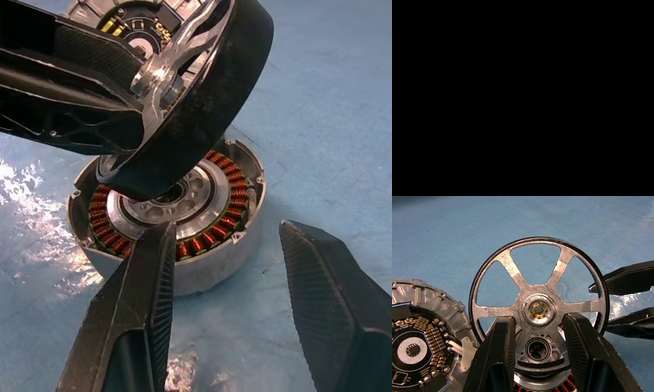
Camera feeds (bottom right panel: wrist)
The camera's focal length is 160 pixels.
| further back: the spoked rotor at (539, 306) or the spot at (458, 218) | the spot at (458, 218) |
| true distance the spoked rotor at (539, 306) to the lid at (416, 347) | 79 mm |
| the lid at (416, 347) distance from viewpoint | 97 mm |
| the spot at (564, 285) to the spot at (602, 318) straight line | 123 mm |
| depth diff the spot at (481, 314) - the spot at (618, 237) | -194 mm |
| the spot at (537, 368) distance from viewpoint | 100 mm |
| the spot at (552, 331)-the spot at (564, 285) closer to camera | the spot at (552, 331) |
